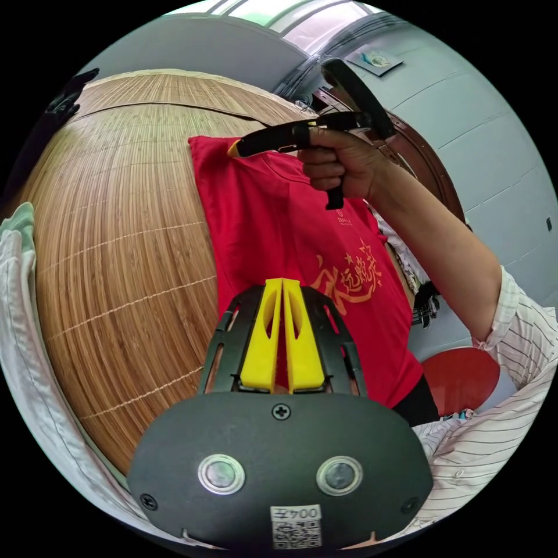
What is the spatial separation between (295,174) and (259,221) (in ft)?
0.66

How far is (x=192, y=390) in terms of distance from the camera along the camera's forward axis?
0.10 meters

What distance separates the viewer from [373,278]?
14.01 inches

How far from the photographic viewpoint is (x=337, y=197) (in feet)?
0.60

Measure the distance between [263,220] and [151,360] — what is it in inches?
7.39

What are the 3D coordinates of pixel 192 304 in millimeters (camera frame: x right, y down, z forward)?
(-76, 17, 127)

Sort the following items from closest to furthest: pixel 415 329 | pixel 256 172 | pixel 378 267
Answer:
pixel 256 172 → pixel 378 267 → pixel 415 329

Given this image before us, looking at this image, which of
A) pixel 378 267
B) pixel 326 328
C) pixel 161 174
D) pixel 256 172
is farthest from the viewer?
pixel 378 267

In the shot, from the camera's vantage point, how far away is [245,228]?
0.17 meters

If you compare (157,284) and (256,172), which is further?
(256,172)

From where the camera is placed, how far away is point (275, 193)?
0.23m

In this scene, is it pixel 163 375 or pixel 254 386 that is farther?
pixel 163 375

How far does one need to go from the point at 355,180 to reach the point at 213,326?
0.22 m

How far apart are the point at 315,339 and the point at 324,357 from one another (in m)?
0.01

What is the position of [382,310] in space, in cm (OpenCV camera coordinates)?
(23.1, 5.9, 32.9)

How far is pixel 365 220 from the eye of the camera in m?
0.48

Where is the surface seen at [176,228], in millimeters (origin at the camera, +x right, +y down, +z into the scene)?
(-103, -55, 138)

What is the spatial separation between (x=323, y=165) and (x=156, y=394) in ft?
0.87

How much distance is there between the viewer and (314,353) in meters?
0.07

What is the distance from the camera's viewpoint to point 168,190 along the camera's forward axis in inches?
5.58

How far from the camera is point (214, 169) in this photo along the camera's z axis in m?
0.17

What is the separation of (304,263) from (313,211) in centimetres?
12.7

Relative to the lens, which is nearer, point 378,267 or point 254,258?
point 254,258
